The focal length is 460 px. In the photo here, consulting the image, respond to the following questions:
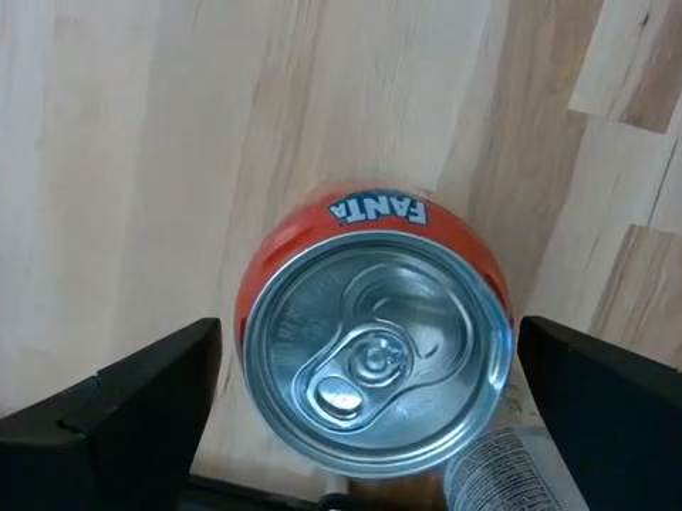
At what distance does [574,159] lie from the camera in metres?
0.20

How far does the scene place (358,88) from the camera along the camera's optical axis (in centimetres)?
19.8

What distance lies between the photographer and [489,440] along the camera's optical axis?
6.83 inches

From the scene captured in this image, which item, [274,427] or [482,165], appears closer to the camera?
[274,427]

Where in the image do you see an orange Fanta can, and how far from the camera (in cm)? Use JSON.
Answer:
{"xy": [371, 354], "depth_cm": 9.2}

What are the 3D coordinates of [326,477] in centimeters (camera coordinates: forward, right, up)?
(23.8, -0.8, -11.6)

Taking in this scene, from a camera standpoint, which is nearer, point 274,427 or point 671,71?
point 274,427

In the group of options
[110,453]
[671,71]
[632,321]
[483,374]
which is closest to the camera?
[110,453]

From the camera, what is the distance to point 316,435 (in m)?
0.09

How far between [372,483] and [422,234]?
19.4cm

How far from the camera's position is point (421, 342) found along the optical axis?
9.1 cm

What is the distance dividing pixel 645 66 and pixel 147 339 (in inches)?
10.08

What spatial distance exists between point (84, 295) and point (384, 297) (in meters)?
0.19

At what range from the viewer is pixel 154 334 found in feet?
0.73

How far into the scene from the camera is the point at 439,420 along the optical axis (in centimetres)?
9.4

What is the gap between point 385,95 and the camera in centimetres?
19.8

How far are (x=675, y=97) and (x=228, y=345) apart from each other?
229 millimetres

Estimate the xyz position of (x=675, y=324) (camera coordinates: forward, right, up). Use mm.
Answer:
(218, 158, -33)
